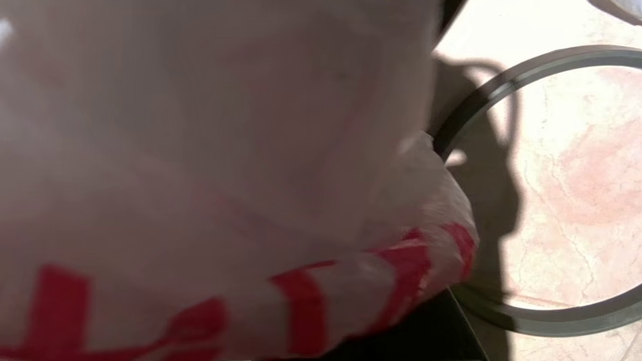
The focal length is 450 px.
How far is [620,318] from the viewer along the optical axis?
42.3cm

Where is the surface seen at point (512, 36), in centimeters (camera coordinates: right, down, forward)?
(14.0, -10.7, 33.0)

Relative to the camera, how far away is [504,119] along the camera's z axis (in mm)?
356

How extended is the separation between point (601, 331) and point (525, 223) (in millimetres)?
138

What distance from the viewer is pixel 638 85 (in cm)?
34.1

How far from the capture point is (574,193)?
378 millimetres

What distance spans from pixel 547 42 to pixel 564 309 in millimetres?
247

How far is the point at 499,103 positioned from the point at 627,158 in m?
0.116

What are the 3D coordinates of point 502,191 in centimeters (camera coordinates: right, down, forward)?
(15.1, 0.9, 38.0)

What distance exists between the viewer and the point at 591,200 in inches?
14.94

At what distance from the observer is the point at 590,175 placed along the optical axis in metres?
0.371

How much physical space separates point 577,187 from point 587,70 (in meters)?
0.097

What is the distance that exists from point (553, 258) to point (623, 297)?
79mm

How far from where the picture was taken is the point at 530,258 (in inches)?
15.90

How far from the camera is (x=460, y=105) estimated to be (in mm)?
351

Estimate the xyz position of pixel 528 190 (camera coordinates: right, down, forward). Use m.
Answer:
(0.173, 0.008, 0.378)

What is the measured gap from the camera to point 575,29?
12.86 inches

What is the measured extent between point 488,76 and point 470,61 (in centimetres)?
1.8
